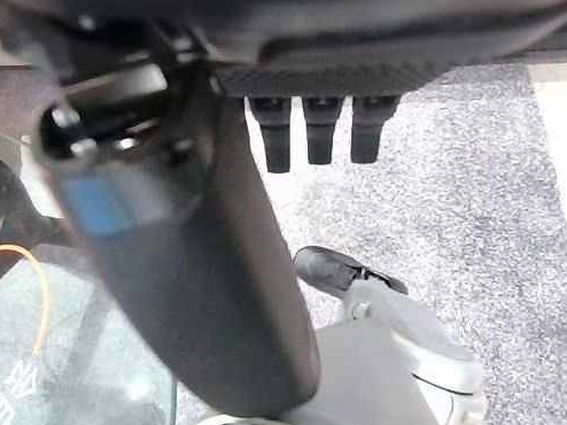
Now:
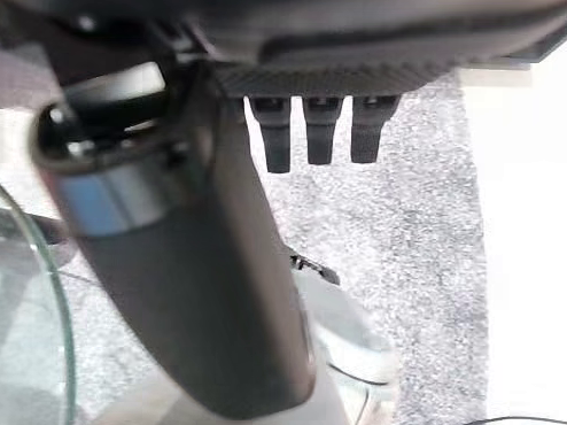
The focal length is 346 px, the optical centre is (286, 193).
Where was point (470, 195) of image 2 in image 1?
[549, 199]
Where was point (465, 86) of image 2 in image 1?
[536, 83]
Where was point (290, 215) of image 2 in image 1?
[353, 225]
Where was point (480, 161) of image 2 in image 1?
[559, 161]
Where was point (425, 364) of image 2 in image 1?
[507, 382]
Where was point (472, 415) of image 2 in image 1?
out of view
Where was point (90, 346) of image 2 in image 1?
hidden
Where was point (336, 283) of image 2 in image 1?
[405, 293]
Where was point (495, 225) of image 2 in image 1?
out of view
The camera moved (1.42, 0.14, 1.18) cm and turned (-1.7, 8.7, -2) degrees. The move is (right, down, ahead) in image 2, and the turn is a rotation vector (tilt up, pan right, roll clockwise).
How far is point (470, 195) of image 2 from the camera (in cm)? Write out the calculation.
Match in image 1: (549, 199)
Lens distortion: small
With the camera's turn undone = (549, 199) rotated by (1.7, -8.7, 2) degrees = (474, 196)
Disparity in x = 474 - 470 = 4 px, too small to triangulate
Depth ≈ 58.9 cm
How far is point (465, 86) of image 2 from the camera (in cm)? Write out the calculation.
Match in image 1: (536, 83)
Lens distortion: small
With the camera's turn undone = (536, 83) rotated by (1.7, -8.7, 2) degrees = (469, 89)
Disparity in x = 469 - 465 = 4 px, too small to triangulate
Depth ≈ 63.4 cm
